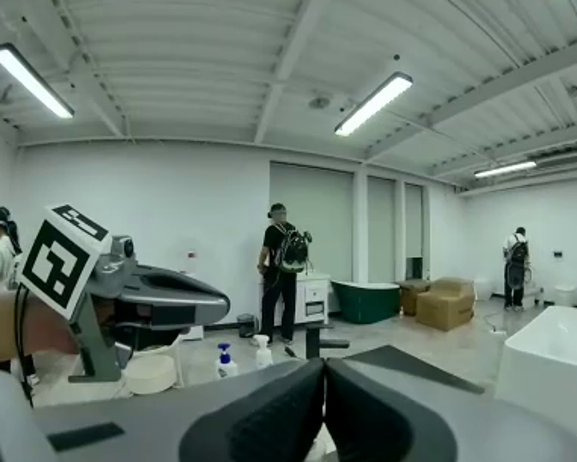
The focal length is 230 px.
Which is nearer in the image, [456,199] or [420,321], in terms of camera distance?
[420,321]

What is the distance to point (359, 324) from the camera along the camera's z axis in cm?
337.3

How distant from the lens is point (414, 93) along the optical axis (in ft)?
7.233

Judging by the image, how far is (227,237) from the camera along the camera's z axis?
3.479m

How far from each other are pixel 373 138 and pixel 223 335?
3.873 metres

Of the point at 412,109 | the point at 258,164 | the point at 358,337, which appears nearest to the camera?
the point at 412,109

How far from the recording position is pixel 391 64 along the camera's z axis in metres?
1.837

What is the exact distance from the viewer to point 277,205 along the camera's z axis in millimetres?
2982

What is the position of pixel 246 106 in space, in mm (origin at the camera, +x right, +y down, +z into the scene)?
(-582, -1620, 2848)

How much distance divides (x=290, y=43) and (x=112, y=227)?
10.922 feet

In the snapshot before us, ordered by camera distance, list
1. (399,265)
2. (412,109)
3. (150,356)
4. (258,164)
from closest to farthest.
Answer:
1. (150,356)
2. (412,109)
3. (258,164)
4. (399,265)

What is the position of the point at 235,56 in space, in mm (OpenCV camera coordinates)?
(-552, -1672, 1949)

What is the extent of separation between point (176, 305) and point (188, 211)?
3.492 metres

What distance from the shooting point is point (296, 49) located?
1583 millimetres

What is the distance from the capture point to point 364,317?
3.339 metres

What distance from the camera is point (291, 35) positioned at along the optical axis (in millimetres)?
1533

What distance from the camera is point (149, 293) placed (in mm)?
197

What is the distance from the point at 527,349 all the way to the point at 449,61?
2.520 metres

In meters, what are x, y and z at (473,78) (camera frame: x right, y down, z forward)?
(1.845, -1.661, 1.695)

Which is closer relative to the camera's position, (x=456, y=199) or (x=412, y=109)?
(x=412, y=109)

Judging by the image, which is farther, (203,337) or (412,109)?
(203,337)

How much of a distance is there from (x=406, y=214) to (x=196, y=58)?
4.669m

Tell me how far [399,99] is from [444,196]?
11.703 ft
